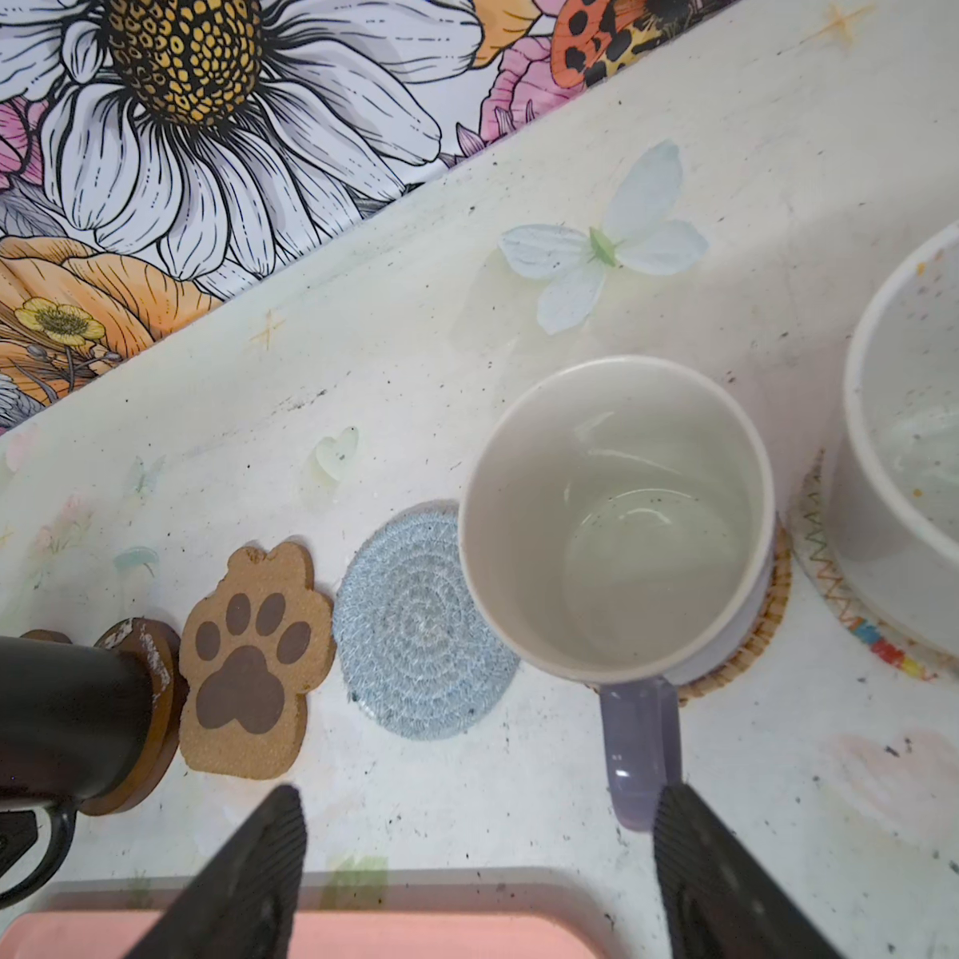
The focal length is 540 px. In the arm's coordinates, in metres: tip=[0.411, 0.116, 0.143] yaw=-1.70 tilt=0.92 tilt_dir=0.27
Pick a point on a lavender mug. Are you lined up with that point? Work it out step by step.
Lavender mug: at (615, 513)
Where the gripper would land if lowered straight down: (641, 760)
Offset right in the image ≈ 0.001 m
Offset up in the image ≈ 0.089 m
Image right, in the arm's axes = (cos(yaw), sin(yaw)) = (cos(-1.70), sin(-1.70)) = (-0.129, -0.992)
Image up, in the arm's axes = (-sin(yaw), cos(yaw)) = (0.992, -0.129)
Move = offset right * image right + offset up * image up = 0.001 * (-0.129, -0.992) + 0.089 * (0.992, -0.129) = (0.088, -0.012) m
New position = tip + move = (0.411, 0.116) + (0.088, -0.012) = (0.499, 0.104) m
Length of the move = sqrt(0.088^2 + (-0.012)^2) = 0.089 m
Lined up (within 0.02 m)? 0.089 >= 0.02, so no
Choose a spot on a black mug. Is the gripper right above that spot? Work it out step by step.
Black mug: at (0, 713)
Where the gripper would land if lowered straight down: (641, 760)
Offset right in the image ≈ -0.276 m
Offset up in the image ≈ 0.014 m
Image right, in the arm's axes = (cos(yaw), sin(yaw)) = (cos(-1.70), sin(-1.70)) = (-0.129, -0.992)
Image up, in the arm's axes = (-sin(yaw), cos(yaw)) = (0.992, -0.129)
Move = offset right * image right + offset up * image up = -0.276 * (-0.129, -0.992) + 0.014 * (0.992, -0.129) = (0.049, 0.272) m
New position = tip + move = (0.411, 0.116) + (0.049, 0.272) = (0.460, 0.388) m
Length of the move = sqrt(0.049^2 + 0.272^2) = 0.276 m
Lined up (within 0.02 m)? 0.276 >= 0.02, so no
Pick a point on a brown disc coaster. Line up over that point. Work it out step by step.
Brown disc coaster: at (152, 665)
Where the gripper would land if lowered straight down: (641, 760)
Offset right in the image ≈ -0.289 m
Offset up in the image ≈ 0.040 m
Image right, in the arm's axes = (cos(yaw), sin(yaw)) = (cos(-1.70), sin(-1.70)) = (-0.129, -0.992)
Image up, in the arm's axes = (-sin(yaw), cos(yaw)) = (0.992, -0.129)
Move = offset right * image right + offset up * image up = -0.289 * (-0.129, -0.992) + 0.040 * (0.992, -0.129) = (0.077, 0.282) m
New position = tip + move = (0.411, 0.116) + (0.077, 0.282) = (0.488, 0.398) m
Length of the move = sqrt(0.077^2 + 0.282^2) = 0.292 m
Lined up already (within 0.02 m)? 0.292 >= 0.02, so no
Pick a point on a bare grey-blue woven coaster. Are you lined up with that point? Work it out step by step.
Bare grey-blue woven coaster: at (419, 621)
Where the gripper would land if lowered straight down: (641, 760)
Offset right in the image ≈ -0.099 m
Offset up in the image ≈ 0.055 m
Image right, in the arm's axes = (cos(yaw), sin(yaw)) = (cos(-1.70), sin(-1.70)) = (-0.129, -0.992)
Image up, in the arm's axes = (-sin(yaw), cos(yaw)) = (0.992, -0.129)
Move = offset right * image right + offset up * image up = -0.099 * (-0.129, -0.992) + 0.055 * (0.992, -0.129) = (0.067, 0.091) m
New position = tip + move = (0.411, 0.116) + (0.067, 0.091) = (0.478, 0.207) m
Length of the move = sqrt(0.067^2 + 0.091^2) = 0.113 m
Lined up (within 0.02 m)? 0.113 >= 0.02, so no
